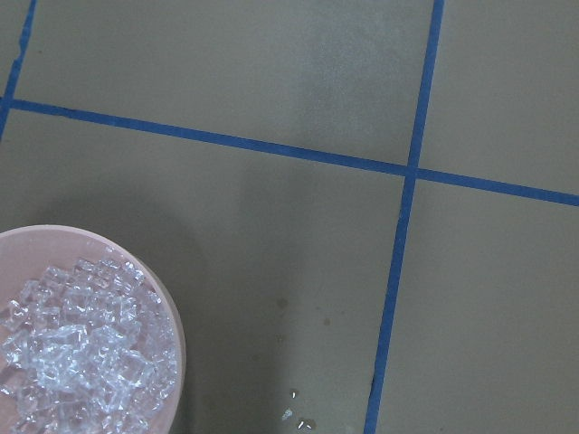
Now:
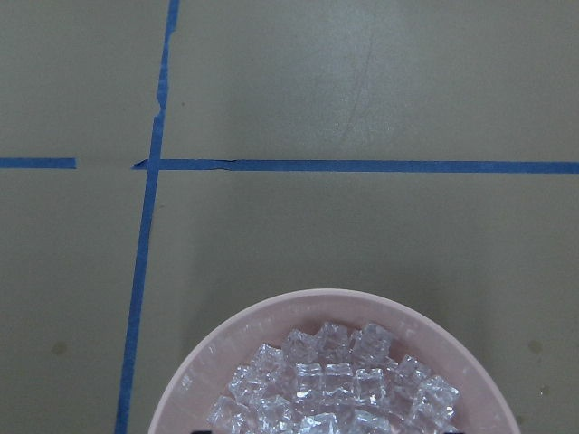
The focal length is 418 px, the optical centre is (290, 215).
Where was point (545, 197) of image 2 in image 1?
[325, 182]
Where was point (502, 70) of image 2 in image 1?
[320, 65]
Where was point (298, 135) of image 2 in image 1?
[133, 95]
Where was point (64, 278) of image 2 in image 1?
out of view
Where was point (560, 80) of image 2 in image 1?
[366, 82]
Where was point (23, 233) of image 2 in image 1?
out of view
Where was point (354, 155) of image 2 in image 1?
[176, 121]
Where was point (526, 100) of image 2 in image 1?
[333, 96]
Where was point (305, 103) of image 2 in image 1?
[144, 68]
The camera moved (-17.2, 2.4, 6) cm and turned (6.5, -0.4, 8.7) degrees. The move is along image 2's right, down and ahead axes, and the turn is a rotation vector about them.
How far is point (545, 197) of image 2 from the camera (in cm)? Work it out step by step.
Same point in image 1: (325, 182)
Lens distortion: small
With the camera's turn undone = (325, 182) rotated by (-6.5, 0.4, -8.7) degrees = (326, 224)
Shift in x = 326 − 545 = -219 px
Pixels from centre = 326 − 290 = 36 px
Depth = (focal length × move right − pixels from centre × move ahead) ÷ shift = (418 × (-17.2) − 36 × 6) ÷ (-219) = (-7189.6 − 216) ÷ (-219) = -7405.6 ÷ (-219) = 33.8 cm
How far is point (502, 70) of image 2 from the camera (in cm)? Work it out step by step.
Same point in image 1: (320, 65)
Lens distortion: small
With the camera's turn undone = (320, 65) rotated by (-6.5, 0.4, -8.7) degrees = (303, 114)
Shift in x = 303 − 502 = -199 px
Pixels from centre = 303 − 290 = 13 px
Depth = (focal length × move right − pixels from centre × move ahead) ÷ shift = (418 × (-17.2) − 13 × 6) ÷ (-199) = (-7189.6 − 78) ÷ (-199) = -7267.6 ÷ (-199) = 36.5 cm
